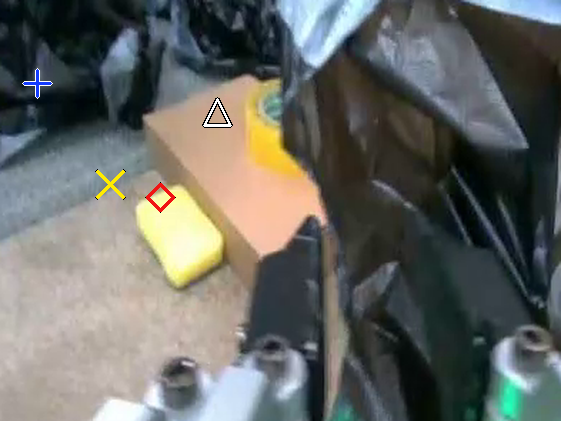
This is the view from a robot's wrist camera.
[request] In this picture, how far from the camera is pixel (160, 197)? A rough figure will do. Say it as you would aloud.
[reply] six hundred eight millimetres
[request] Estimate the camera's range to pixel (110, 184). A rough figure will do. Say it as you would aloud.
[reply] six hundred seventy-two millimetres
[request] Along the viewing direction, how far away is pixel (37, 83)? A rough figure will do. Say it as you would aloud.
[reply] six hundred seventy-three millimetres
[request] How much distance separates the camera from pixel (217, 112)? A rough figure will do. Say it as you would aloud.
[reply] six hundred ninety-eight millimetres
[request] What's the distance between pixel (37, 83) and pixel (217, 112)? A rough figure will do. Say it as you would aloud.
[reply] two hundred forty-six millimetres
